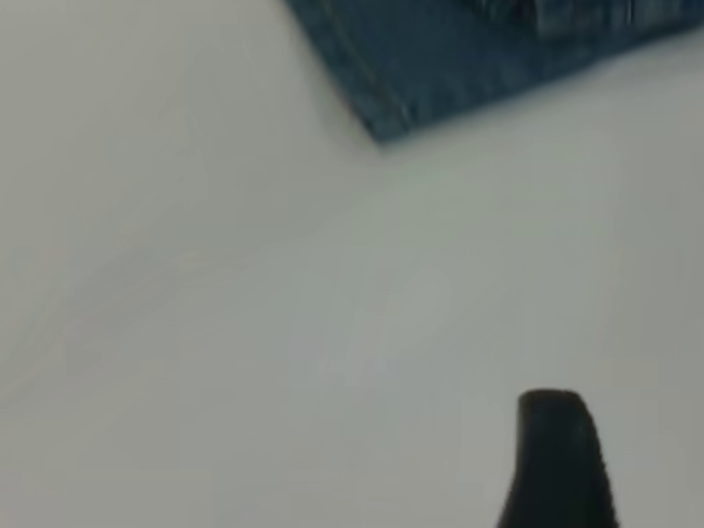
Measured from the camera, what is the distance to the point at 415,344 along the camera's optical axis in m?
0.502

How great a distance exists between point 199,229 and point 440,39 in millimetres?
153

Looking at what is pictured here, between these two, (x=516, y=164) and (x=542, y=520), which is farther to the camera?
(x=516, y=164)

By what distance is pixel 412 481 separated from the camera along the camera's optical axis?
486mm

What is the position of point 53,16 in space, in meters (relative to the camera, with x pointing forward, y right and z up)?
(0.573, -0.157, 0.131)

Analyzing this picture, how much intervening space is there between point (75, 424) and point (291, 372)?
4.10 inches

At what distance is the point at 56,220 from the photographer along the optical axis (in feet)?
1.781

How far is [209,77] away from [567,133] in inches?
7.26

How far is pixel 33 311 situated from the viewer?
20.95 inches

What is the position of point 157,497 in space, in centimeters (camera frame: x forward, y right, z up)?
(50.1, -8.9, -10.7)

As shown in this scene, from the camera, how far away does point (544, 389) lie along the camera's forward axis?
0.488 m

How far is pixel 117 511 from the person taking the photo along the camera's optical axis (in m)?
0.501

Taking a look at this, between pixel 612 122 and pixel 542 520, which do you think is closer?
pixel 542 520

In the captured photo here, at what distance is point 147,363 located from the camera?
518mm

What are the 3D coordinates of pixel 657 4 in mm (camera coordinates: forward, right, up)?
(519, 151, 129)

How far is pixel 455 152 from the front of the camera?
523 millimetres

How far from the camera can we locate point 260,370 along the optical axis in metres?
0.509

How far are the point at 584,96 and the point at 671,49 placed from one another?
5.0 centimetres

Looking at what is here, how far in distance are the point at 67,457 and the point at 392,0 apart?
0.898 feet

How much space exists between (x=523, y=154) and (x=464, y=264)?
0.206 ft

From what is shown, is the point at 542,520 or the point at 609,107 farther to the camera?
the point at 609,107
